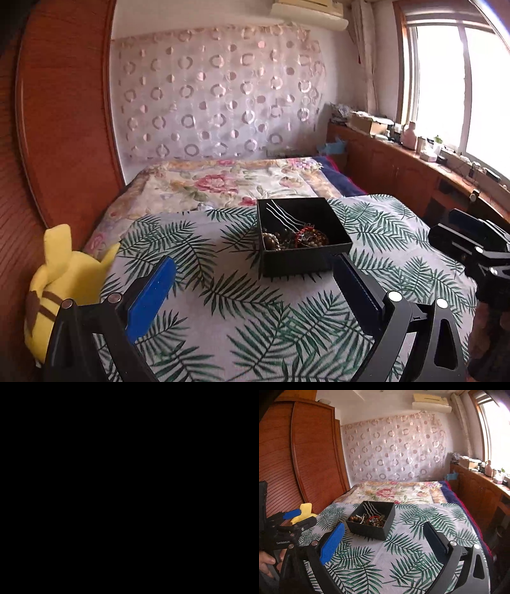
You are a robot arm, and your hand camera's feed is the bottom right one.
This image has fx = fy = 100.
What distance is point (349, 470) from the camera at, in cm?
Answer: Roughly 228.0cm.
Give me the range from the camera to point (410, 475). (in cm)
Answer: Roughly 206.0cm.
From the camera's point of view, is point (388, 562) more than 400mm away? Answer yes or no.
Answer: No.
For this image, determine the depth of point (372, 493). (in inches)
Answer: Roughly 49.9in.
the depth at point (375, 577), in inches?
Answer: Roughly 6.3in.
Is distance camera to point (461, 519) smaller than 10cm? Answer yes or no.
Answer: No.
